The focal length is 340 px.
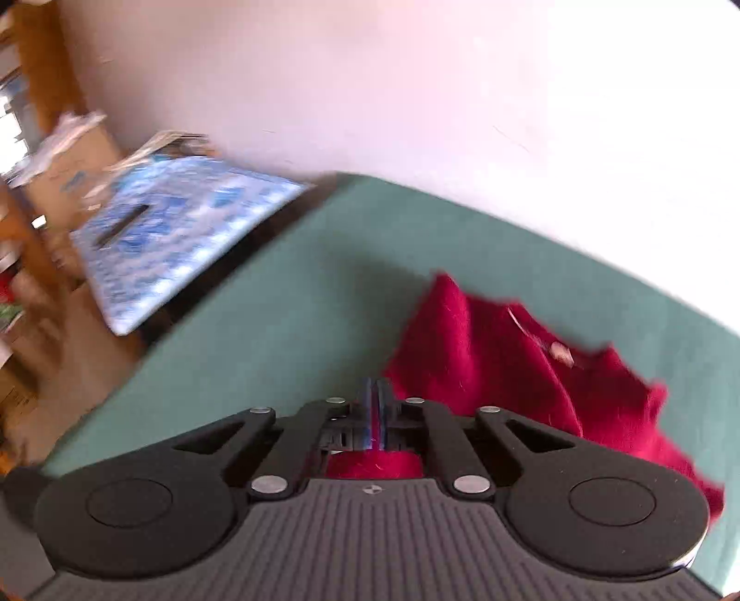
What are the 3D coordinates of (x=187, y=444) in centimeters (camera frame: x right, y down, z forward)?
(-4.4, 3.2, 6.6)

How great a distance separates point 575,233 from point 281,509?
0.447 meters

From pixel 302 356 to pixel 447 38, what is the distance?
400 millimetres

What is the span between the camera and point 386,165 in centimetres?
50.4

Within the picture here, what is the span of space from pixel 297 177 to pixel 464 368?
1.732ft

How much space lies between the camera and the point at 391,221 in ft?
1.623

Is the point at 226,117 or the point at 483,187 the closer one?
the point at 483,187

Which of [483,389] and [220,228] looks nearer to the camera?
[483,389]

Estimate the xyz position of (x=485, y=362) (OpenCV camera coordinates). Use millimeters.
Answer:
(105, 55, 321)

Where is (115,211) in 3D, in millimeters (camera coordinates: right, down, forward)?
(-691, -248, 695)

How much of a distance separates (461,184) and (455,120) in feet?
0.310

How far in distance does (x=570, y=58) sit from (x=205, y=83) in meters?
0.725

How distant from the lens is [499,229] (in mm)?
458

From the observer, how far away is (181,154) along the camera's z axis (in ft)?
2.665

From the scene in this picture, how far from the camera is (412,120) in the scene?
0.417 meters

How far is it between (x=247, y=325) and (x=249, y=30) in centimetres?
51.0

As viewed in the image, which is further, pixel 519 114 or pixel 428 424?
pixel 519 114

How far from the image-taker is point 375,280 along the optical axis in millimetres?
424

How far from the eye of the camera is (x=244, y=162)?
0.718 meters

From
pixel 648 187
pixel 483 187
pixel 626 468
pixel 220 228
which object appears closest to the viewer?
pixel 626 468

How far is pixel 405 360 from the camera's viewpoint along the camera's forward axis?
33.4 centimetres

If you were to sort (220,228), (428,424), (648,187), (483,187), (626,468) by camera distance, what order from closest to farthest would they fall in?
(626,468) → (428,424) → (648,187) → (483,187) → (220,228)

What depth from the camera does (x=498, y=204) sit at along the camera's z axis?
0.434 m
